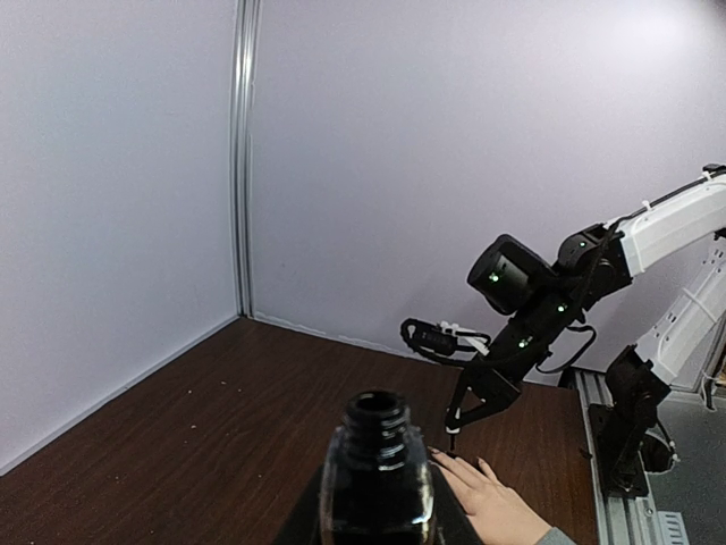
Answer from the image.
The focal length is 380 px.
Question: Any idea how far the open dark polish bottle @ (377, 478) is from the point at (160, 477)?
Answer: about 0.46 m

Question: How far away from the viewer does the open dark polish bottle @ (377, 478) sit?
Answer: about 0.06 m

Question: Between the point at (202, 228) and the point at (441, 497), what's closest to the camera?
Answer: the point at (441, 497)

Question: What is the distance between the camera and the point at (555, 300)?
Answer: about 0.37 m

